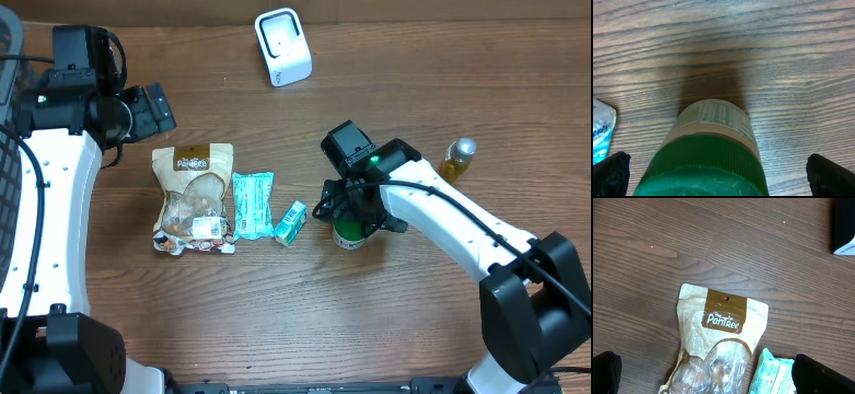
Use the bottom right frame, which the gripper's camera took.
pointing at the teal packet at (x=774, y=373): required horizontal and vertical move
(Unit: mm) right by 112 millimetres, down by 162 millimetres
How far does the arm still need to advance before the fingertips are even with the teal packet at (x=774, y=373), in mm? about 135 millimetres
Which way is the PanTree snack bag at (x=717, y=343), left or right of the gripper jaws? right
